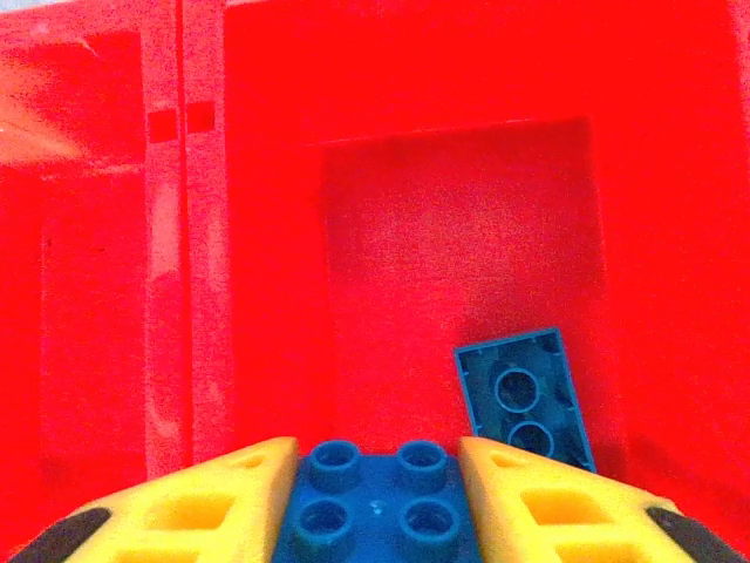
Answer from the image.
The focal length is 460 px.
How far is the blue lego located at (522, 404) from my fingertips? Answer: About 6.2 centimetres
